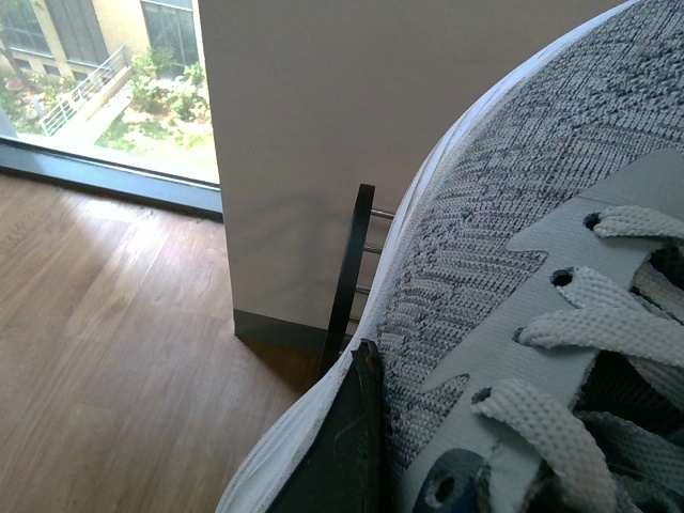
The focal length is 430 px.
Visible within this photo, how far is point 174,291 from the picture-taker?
3.164 feet

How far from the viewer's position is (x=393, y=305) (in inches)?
3.84

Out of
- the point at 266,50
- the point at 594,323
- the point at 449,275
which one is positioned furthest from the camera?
the point at 266,50

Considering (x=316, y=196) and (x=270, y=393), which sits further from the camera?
(x=270, y=393)

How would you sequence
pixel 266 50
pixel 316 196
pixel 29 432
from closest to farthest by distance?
pixel 266 50 < pixel 316 196 < pixel 29 432

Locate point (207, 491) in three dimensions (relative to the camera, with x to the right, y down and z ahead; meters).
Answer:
(-0.224, 0.384, 0.711)

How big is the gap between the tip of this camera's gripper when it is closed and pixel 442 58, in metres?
0.35

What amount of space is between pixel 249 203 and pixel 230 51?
0.21 metres

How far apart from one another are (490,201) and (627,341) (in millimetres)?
40

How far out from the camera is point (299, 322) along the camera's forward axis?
774 mm

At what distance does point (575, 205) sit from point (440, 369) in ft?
0.14

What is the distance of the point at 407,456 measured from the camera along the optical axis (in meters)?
0.07

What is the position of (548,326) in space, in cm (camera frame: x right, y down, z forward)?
(3.4, 1.0, 6.9)

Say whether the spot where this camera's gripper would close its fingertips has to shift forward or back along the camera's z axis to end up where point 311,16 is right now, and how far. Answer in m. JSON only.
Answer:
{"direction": "forward", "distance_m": 0.281}

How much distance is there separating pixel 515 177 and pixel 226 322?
2.941 ft

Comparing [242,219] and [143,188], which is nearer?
[242,219]

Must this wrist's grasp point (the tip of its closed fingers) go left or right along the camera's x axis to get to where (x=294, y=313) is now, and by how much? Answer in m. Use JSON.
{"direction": "left", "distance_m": 0.092}

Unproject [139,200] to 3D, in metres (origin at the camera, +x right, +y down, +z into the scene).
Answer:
(-0.536, -0.164, 1.128)

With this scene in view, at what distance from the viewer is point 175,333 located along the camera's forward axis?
89.3 cm

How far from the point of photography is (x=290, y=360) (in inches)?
34.91

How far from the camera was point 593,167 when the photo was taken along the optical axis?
8.6 centimetres

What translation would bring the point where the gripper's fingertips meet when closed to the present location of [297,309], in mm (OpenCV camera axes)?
(-85, 61, 644)

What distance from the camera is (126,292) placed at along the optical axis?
3.106 ft

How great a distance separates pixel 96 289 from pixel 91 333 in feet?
0.39

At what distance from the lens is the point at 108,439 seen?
0.74m
